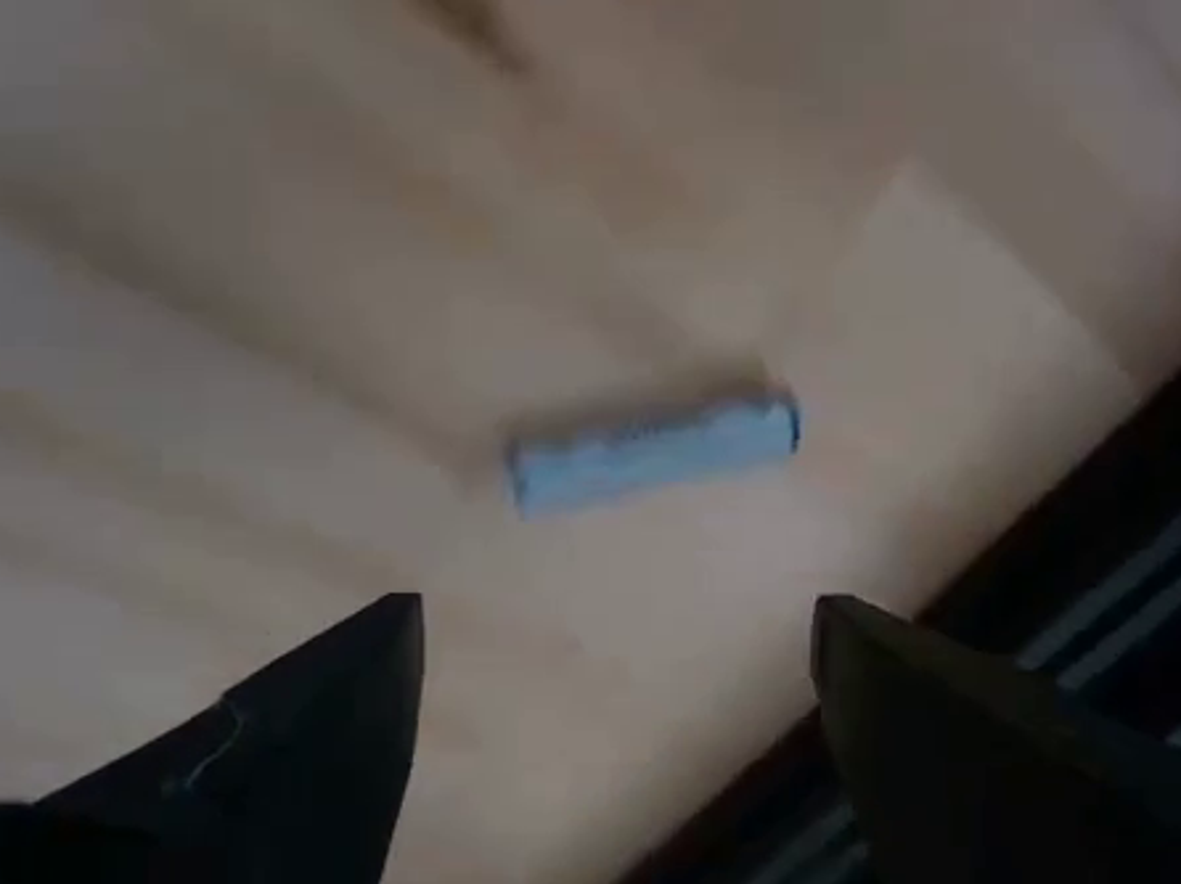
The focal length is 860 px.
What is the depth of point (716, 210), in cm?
11.5
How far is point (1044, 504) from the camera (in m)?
0.153
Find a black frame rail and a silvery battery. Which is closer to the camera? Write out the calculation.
Black frame rail: pixel (1161, 660), depth ≈ 16.2 cm
Silvery battery: pixel (655, 453), depth ≈ 13.5 cm
Depths: 13.5 < 16.2
Answer: silvery battery
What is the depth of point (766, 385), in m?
0.132
